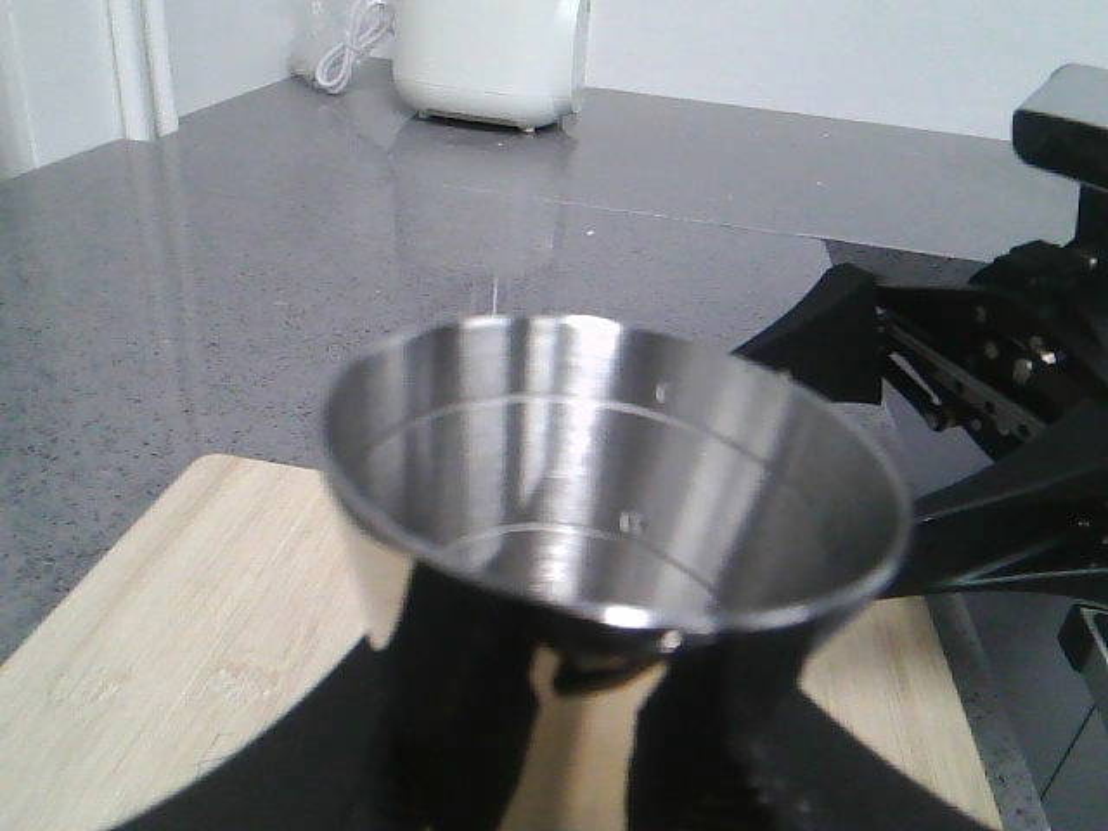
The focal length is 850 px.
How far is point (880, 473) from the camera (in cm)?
7.5
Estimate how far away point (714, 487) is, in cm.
9.5
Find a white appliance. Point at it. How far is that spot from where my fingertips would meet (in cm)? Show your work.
Where the fingertips would meet: pixel (552, 623), depth ≈ 11.6 cm
White appliance: pixel (502, 61), depth ≈ 89.1 cm
Ahead = object depth - fingertip depth = 89.1 - 11.6 = 77.5 cm
Right of the fingertips ≈ -5.4 cm
Down from the fingertips ≈ -36.5 cm
Straight-line distance = √(ahead² + right² + down²) = √(77.5² + (-5.4)² + (-36.5)²) = 85.8 cm
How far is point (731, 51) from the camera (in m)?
1.195
